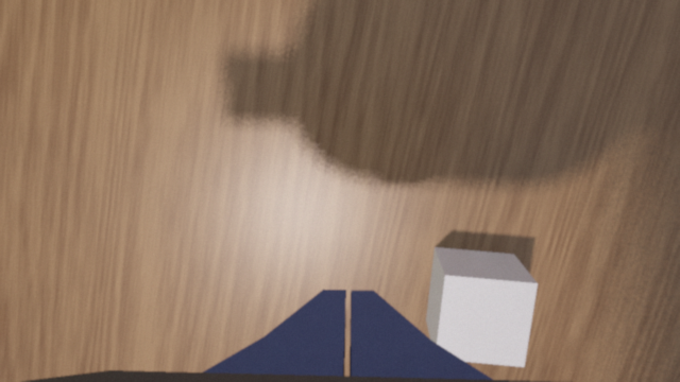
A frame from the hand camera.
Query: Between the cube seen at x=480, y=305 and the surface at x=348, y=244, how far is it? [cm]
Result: around 5.7 centimeters
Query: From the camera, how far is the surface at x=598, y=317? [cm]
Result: around 21.8 centimeters
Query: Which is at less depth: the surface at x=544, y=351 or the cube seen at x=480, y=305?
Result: the cube seen at x=480, y=305
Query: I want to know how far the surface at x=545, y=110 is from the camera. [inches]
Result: around 8.0 inches
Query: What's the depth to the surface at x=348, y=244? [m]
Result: around 0.218 meters
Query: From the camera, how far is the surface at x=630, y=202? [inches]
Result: around 8.2 inches
